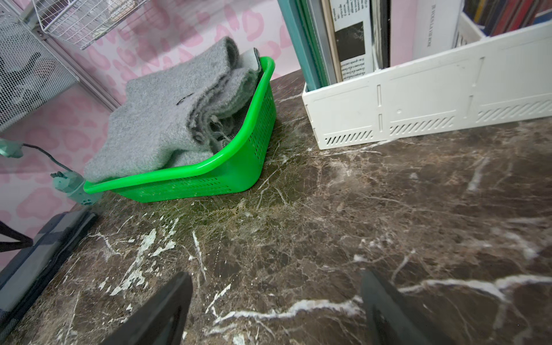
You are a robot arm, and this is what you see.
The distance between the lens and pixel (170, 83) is 14.1 inches.
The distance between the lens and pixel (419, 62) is 7.2 inches.
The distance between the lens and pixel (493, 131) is 8.0 inches.
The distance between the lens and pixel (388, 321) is 2.9 inches.
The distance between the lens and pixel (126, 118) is 15.0 inches.
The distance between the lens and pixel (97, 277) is 13.5 inches.
